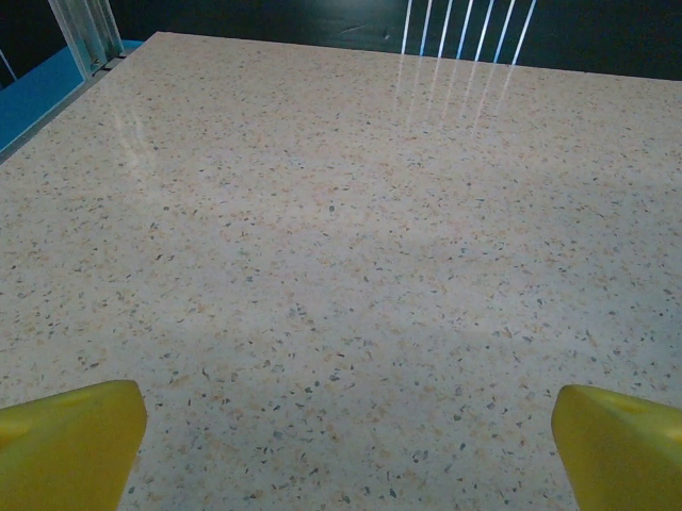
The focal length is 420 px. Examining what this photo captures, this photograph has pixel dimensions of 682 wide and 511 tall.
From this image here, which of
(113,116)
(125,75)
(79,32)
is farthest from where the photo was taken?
(79,32)

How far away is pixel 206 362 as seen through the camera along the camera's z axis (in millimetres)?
182

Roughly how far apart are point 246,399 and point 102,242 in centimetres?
12.7

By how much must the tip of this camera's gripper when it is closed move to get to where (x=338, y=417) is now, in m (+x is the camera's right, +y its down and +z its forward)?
(-0.002, 0.032, 0.075)

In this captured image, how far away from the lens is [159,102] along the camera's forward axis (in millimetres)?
333

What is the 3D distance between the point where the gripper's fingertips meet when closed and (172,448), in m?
0.100

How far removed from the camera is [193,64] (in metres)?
0.383

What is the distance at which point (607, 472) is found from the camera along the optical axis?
0.246ft

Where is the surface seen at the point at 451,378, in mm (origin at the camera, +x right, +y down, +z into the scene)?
(48, 54, 182)

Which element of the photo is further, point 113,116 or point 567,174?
point 113,116

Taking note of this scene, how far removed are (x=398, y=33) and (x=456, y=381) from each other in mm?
355

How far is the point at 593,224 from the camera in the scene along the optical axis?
0.254 metres

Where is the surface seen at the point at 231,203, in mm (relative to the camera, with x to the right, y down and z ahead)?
(-67, -31, 253)

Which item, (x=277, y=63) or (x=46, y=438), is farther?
(x=277, y=63)

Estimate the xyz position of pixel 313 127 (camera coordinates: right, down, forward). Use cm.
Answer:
(-2.1, -9.7, 31.6)

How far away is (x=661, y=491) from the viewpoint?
0.063 metres

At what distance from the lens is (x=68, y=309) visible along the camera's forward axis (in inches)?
7.77

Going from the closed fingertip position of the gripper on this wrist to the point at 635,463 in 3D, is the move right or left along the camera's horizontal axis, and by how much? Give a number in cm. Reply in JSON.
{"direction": "right", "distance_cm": 4.8}

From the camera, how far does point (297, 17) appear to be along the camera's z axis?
408mm

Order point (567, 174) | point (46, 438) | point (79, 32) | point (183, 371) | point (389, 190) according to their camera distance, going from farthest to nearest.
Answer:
point (79, 32), point (567, 174), point (389, 190), point (183, 371), point (46, 438)

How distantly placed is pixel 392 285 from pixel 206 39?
0.355 m

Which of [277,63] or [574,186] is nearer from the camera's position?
[574,186]

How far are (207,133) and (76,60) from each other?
21.9cm

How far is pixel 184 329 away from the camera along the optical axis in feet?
0.632

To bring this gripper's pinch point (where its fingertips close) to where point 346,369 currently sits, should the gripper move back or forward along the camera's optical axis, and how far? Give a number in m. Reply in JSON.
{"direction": "forward", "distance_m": 0.089}

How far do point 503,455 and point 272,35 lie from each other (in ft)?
1.394

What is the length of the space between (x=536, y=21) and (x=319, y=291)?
1.150 feet
